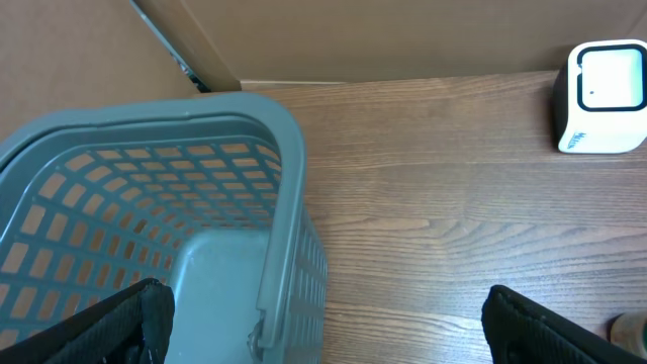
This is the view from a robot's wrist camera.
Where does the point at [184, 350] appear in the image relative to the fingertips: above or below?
below

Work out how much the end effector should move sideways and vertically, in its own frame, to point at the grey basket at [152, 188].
left 20 centimetres, down 10 centimetres

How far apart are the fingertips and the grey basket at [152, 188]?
35 centimetres

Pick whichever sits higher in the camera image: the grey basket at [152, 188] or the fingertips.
the grey basket at [152, 188]

